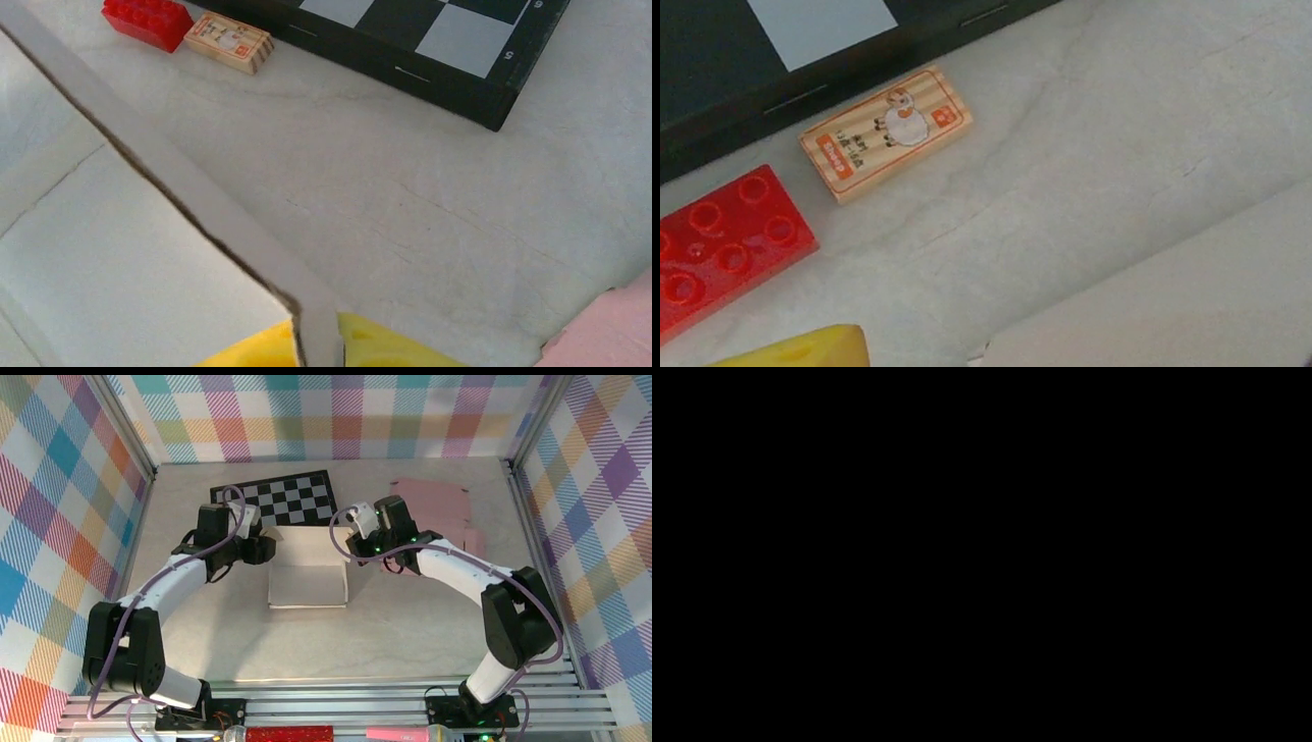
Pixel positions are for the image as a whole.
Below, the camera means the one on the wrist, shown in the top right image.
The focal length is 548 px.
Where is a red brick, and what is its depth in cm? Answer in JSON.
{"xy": [698, 259], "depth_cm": 16.9}
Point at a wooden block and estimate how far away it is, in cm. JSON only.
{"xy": [885, 131], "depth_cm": 20.3}
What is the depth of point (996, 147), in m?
0.228
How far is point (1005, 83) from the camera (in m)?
0.238
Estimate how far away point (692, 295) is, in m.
0.162
